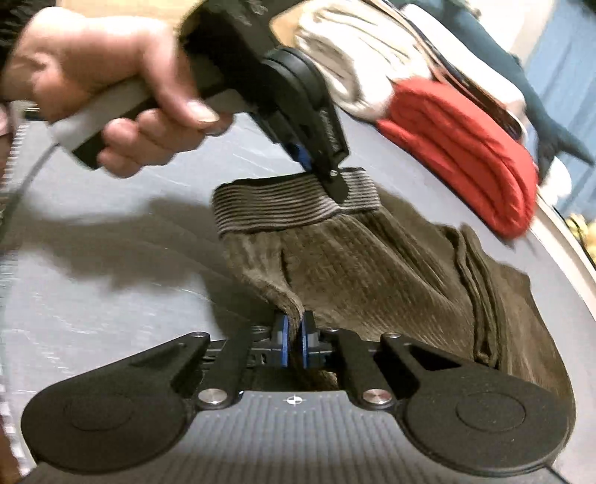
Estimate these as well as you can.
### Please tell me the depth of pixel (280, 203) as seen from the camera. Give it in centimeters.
18.2 cm.

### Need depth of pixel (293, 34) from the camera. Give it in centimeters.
95.9 cm.

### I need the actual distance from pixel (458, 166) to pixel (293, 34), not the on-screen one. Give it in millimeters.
901 mm.

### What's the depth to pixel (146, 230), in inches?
10.3 in.

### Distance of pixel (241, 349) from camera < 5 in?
Yep.

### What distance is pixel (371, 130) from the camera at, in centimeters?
82.2 cm.

